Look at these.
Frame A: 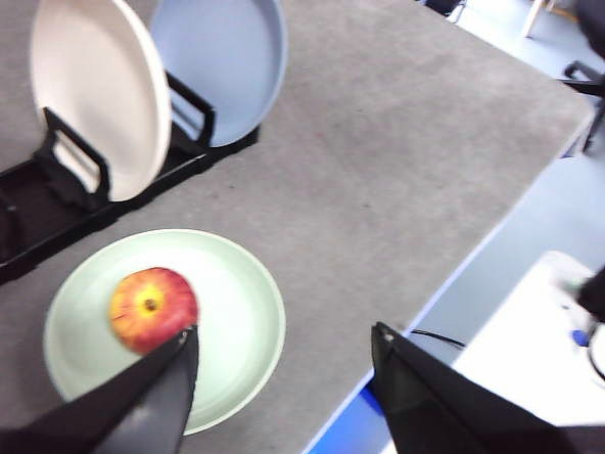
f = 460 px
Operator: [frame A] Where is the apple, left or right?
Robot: Left
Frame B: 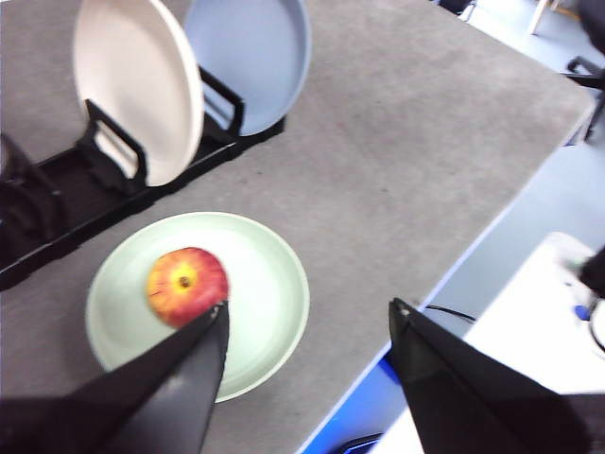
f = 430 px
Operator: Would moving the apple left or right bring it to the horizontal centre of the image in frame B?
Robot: Right
